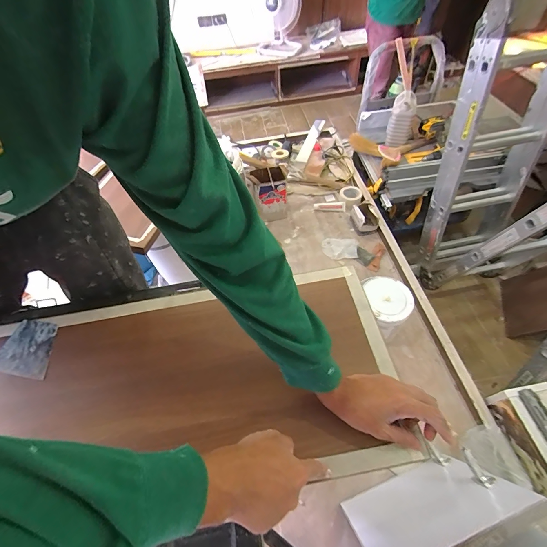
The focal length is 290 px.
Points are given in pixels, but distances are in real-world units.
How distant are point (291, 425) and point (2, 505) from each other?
33.6 cm

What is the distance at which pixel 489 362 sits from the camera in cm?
126.3

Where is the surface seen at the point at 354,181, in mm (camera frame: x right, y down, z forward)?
(418, -470, 1502)

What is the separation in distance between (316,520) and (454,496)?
366mm

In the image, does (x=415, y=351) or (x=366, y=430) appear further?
(x=415, y=351)

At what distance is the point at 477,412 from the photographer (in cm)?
86.8

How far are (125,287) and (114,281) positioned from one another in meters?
0.026

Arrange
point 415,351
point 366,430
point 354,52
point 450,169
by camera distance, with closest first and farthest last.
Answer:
point 366,430
point 415,351
point 450,169
point 354,52

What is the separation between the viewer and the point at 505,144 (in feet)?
3.994

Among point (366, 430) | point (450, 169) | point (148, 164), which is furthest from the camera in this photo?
point (450, 169)

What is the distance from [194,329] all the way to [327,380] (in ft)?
0.868

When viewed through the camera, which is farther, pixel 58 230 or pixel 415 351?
pixel 415 351

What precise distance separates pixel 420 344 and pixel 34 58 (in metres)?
1.160

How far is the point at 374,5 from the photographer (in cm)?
129.7

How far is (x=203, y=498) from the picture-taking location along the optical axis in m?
0.233

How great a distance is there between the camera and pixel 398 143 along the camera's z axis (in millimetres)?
1481

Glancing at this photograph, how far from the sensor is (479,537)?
505 mm

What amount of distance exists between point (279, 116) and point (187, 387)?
245.3cm

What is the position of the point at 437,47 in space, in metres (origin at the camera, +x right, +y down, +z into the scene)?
(0.717, -0.990, 1.279)

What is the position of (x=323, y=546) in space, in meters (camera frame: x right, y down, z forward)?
(0.128, 0.704, 0.754)

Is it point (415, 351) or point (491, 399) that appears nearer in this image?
point (491, 399)

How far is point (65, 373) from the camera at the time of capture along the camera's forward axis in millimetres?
501

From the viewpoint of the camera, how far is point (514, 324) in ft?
4.289
